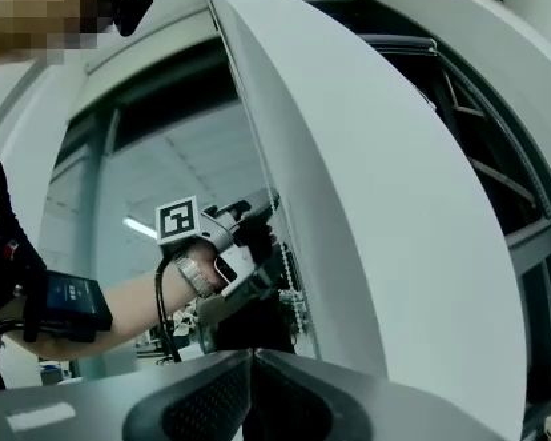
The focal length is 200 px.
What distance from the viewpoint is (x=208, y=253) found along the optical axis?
0.28 meters

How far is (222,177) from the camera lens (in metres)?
2.49

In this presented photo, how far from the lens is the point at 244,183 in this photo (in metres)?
2.71

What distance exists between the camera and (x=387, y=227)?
0.331 feet

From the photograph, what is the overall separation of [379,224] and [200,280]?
0.794 ft

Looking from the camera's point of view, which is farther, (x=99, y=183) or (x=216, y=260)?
(x=99, y=183)

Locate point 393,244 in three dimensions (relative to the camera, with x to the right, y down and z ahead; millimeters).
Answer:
(62, 11, 98)

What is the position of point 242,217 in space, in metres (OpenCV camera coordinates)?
(-0.049, -0.005, 0.298)

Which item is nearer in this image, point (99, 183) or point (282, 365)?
point (282, 365)

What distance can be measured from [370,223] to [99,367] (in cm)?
90.6

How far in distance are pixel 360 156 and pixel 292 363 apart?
117 mm

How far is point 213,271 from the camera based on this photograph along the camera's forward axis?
27.1cm

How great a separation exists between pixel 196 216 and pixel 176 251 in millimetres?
59

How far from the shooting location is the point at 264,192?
323 mm

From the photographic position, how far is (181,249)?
26.9 centimetres

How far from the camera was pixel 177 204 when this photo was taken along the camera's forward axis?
283mm
